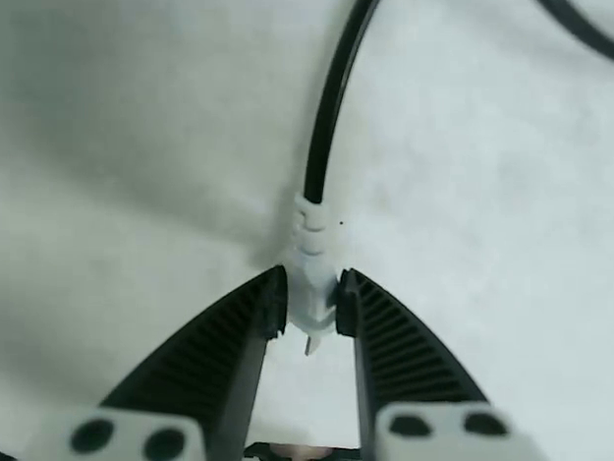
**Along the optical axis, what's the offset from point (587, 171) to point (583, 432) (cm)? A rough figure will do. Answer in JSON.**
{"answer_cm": 9}

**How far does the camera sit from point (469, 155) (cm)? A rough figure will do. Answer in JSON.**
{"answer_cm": 11}

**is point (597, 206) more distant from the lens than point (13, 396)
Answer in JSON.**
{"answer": false}

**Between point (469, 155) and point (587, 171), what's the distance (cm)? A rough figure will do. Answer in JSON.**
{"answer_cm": 3}

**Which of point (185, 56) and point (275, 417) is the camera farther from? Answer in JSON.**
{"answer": "point (275, 417)"}

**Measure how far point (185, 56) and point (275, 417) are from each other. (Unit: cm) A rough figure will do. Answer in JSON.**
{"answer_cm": 16}

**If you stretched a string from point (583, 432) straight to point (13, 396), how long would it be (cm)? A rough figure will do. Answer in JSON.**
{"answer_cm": 25}

